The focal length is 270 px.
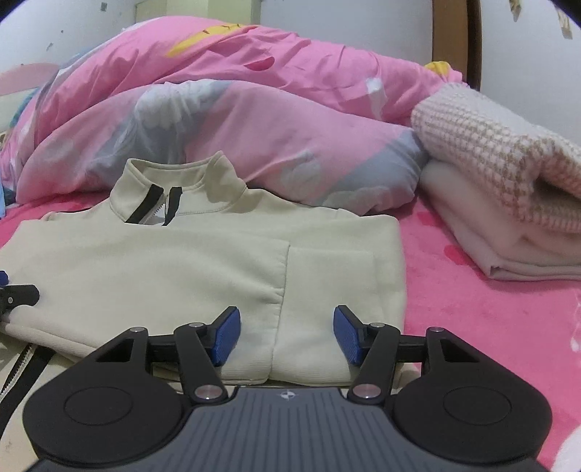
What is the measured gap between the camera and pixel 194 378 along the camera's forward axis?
0.201 feet

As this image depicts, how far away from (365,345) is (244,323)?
83mm

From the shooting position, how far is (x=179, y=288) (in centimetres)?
17.4

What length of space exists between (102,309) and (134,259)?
0.220 ft

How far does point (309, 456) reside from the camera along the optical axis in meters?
0.039

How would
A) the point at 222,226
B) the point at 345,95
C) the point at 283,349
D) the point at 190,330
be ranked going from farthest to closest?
1. the point at 345,95
2. the point at 222,226
3. the point at 283,349
4. the point at 190,330

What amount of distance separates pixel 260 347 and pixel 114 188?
299 mm

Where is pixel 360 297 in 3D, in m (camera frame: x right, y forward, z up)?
(0.045, 0.163, -0.029)

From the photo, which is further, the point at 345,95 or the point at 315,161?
the point at 345,95

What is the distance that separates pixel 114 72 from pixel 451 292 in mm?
567

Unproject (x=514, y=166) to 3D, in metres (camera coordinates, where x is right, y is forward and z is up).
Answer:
(0.180, 0.152, 0.067)

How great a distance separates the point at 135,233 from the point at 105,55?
0.391m

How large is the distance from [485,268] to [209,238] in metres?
0.260

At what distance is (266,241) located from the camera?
0.202m

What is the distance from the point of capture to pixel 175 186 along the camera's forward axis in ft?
1.059

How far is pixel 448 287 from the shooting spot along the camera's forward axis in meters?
0.202

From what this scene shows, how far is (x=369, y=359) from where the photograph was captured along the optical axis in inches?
2.82

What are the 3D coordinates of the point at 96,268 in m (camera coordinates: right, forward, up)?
(-0.160, 0.186, -0.015)

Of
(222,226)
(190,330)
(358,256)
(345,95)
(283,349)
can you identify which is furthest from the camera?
(345,95)

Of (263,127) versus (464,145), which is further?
(263,127)

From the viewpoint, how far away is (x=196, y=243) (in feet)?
0.681

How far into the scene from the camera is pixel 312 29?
179.5 centimetres

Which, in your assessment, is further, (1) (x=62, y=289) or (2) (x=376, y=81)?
(2) (x=376, y=81)
